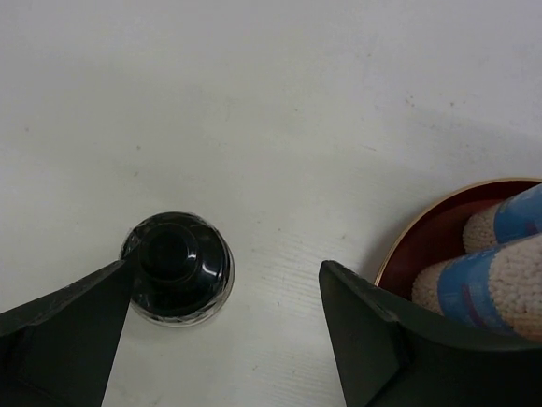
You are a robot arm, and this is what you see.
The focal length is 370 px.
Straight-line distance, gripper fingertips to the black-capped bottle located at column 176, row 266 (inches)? 0.8 in
